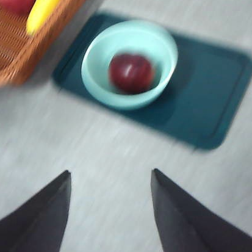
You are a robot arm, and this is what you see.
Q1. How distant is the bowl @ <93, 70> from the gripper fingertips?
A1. roughly 27.4cm

